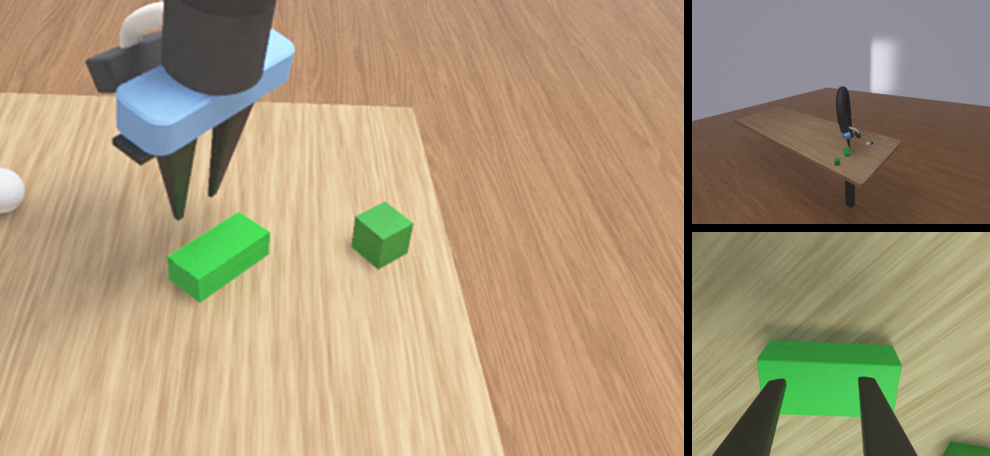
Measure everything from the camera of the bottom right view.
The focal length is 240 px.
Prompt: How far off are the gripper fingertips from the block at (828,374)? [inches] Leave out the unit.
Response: 1.0

